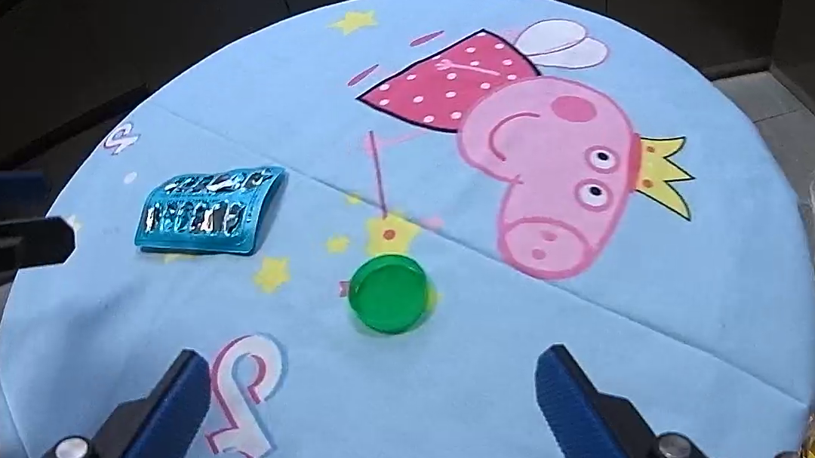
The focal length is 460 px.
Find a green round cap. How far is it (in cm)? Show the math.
Pixel: (391, 293)
Edge pixels: (361, 323), (420, 265)
Span in the image = √((420 − 361)² + (323 − 265)²) = 83 px
Physical span ≈ 3.9 cm
Distance from the camera = focal length × physical span / span in the image = 460 × 3.9 / 83 = 21.6 cm
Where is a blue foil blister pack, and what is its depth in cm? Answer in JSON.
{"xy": [210, 213], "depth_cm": 27.2}
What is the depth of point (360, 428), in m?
0.18
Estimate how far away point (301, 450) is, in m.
0.18
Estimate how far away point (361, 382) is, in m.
0.20
